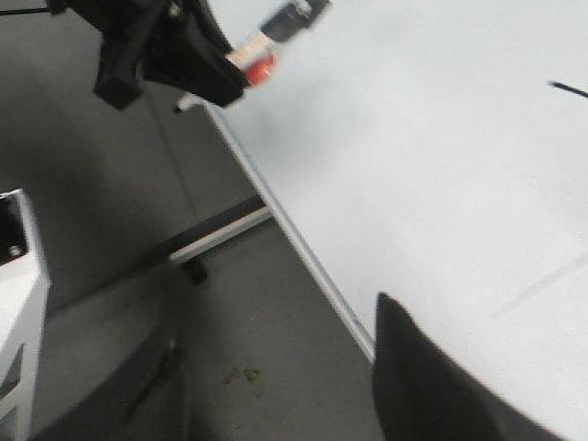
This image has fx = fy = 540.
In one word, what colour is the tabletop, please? White
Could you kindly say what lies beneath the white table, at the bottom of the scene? A grey floor
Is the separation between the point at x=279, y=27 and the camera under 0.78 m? Yes.
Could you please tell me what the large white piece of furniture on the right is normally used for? Putting things on
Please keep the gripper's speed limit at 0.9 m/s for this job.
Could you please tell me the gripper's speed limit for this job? The gripper's speed limit is 0.9 m/s.
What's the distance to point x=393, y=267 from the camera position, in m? 0.47 m.
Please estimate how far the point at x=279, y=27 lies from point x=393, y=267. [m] 0.22 m.
